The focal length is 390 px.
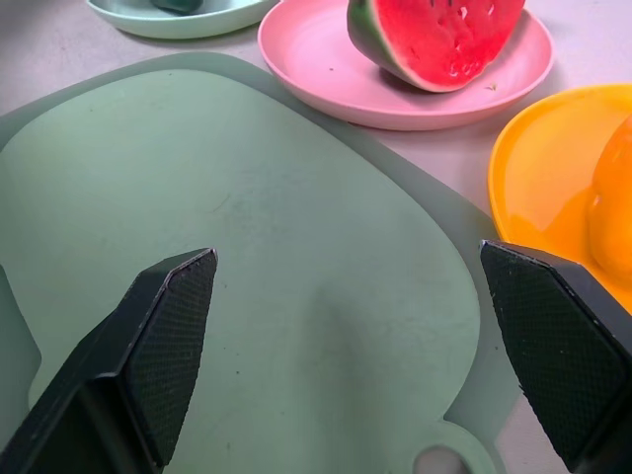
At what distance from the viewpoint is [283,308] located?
0.543ft

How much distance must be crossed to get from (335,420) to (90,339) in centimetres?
10.1

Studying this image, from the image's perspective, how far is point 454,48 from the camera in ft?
0.744

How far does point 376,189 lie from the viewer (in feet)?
0.671

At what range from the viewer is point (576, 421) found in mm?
66

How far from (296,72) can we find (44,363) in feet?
0.738

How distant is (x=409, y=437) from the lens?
0.437ft

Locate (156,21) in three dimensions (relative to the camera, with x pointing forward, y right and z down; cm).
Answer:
(28.4, -11.4, -15.9)

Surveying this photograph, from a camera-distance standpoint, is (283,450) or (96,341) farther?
(283,450)

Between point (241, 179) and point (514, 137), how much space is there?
14.7cm

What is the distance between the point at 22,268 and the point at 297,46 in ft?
0.752

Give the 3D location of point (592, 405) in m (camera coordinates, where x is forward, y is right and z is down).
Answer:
(0.062, 0.046, 0.027)

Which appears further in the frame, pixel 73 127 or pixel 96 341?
pixel 73 127

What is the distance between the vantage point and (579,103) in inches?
8.49

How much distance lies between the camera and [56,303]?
17.3 cm

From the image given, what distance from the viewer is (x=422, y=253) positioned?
0.179m

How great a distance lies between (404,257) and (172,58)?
237mm

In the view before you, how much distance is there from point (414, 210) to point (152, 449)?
0.160 meters

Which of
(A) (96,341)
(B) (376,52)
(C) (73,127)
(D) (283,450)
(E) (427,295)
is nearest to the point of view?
(A) (96,341)

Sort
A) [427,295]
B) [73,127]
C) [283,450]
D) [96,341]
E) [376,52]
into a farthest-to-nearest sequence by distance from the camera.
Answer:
[73,127], [376,52], [427,295], [283,450], [96,341]

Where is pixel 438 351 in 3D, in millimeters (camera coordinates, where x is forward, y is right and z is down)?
(151, 50, 45)

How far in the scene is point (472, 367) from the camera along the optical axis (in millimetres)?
147

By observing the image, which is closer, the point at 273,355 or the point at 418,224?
the point at 273,355
